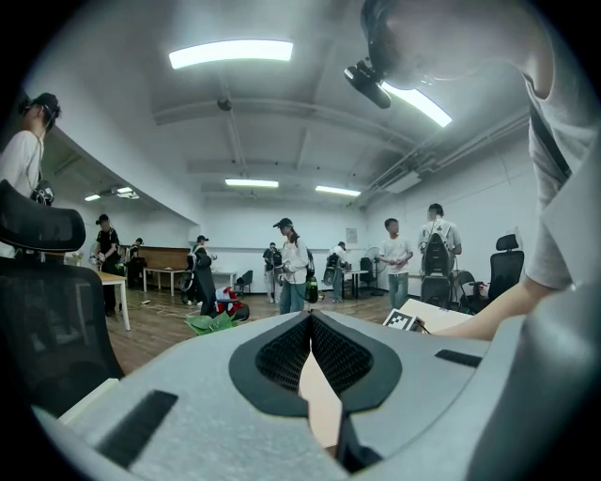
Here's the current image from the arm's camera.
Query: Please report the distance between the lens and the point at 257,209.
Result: Along the camera's viewing axis, the point at 257,209 is 175.8 in out.
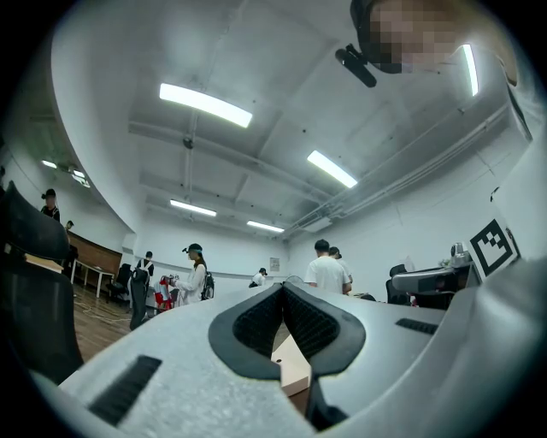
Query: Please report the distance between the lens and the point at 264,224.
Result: Along the camera's viewing axis, the point at 264,224 is 157.0 in out.
